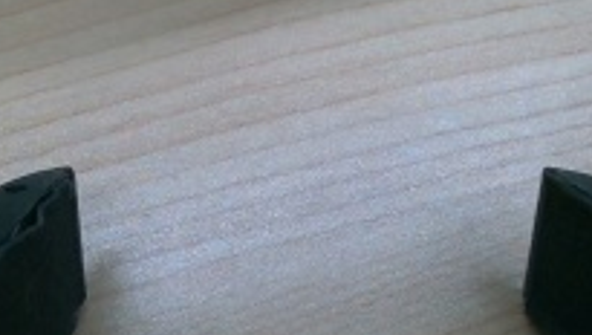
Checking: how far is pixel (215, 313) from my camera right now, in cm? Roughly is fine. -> 10 cm
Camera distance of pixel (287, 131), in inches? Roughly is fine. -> 5 in
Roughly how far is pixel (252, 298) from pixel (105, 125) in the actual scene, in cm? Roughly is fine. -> 4 cm
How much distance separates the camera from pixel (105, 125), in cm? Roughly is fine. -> 12 cm
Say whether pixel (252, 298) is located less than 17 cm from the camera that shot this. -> yes
